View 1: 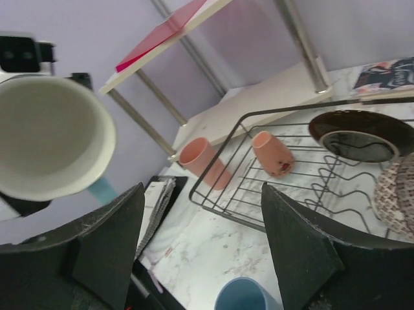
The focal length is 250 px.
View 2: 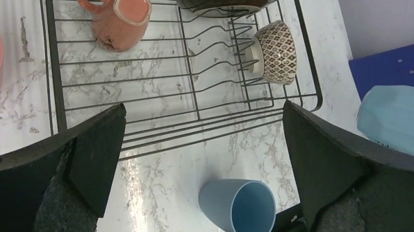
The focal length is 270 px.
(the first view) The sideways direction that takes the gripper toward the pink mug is right.
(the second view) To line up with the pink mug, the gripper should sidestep left.
